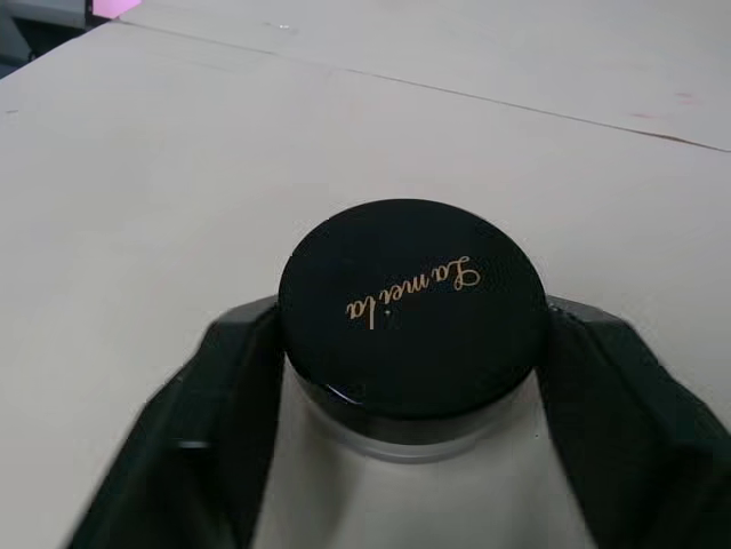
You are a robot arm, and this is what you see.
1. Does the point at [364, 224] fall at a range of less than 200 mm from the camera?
Yes.
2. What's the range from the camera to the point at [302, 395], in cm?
10.1 cm.
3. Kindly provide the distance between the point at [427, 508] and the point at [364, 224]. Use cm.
5.8 cm.
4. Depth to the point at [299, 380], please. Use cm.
8.3 cm.
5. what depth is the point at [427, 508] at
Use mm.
86 mm.
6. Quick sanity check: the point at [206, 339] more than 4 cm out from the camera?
Yes.
